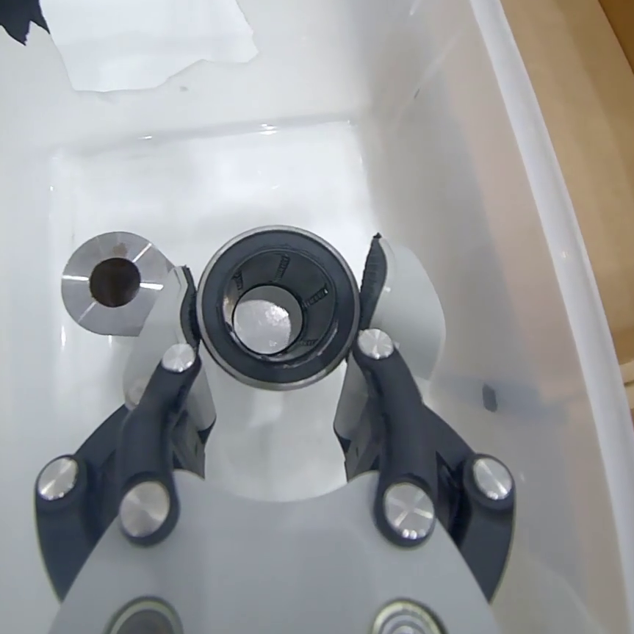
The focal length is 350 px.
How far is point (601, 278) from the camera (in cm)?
19.4
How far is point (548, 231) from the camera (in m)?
0.093
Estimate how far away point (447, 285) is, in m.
0.144
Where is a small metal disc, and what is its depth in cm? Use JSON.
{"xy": [111, 281], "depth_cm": 13.1}
